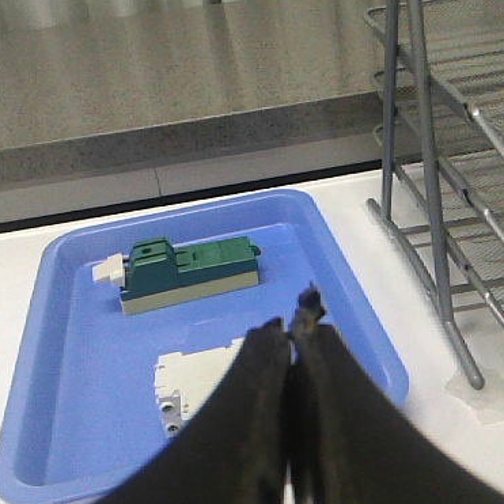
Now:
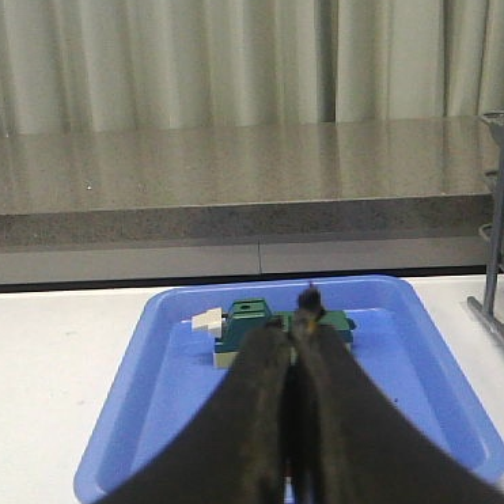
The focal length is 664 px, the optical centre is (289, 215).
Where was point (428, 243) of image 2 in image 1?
[326, 145]
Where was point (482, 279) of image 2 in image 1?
[379, 176]
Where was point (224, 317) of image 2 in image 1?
[126, 262]
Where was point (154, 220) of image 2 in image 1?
[36, 157]
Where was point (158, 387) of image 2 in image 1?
[67, 345]
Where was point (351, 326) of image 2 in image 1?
[255, 253]
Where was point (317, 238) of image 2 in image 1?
[213, 154]
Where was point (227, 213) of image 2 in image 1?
[114, 141]
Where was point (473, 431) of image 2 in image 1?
[375, 357]
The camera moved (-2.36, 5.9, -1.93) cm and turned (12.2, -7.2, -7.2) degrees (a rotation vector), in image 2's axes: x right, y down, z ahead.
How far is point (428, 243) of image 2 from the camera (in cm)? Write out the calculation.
Match in image 1: (326, 145)
Lens distortion: small
With the camera's turn undone = (326, 145) rotated by (-12.2, 7.2, 7.2) degrees = (411, 297)
Shift in y = 297 − 243 = 54 px
Pixels from centre = 297 − 215 = 82 px
Depth = (focal length × move down − pixels from centre × move ahead) ÷ shift = (664 × 5.9 − 82 × (-1.93)) ÷ 54 = (3917.6 − (-158.26)) ÷ 54 = 4075.86 ÷ 54 = 75.5 cm
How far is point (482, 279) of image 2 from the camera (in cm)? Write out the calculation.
Match in image 1: (379, 176)
Lens distortion: small
With the camera's turn undone = (379, 176) rotated by (-12.2, 7.2, 7.2) degrees = (463, 336)
Shift in y = 336 − 279 = 57 px
Pixels from centre = 336 − 215 = 121 px
Depth = (focal length × move down − pixels from centre × move ahead) ÷ shift = (664 × 5.9 − 121 × (-1.93)) ÷ 57 = (3917.6 − (-233.53)) ÷ 57 = 4151.13 ÷ 57 = 72.8 cm
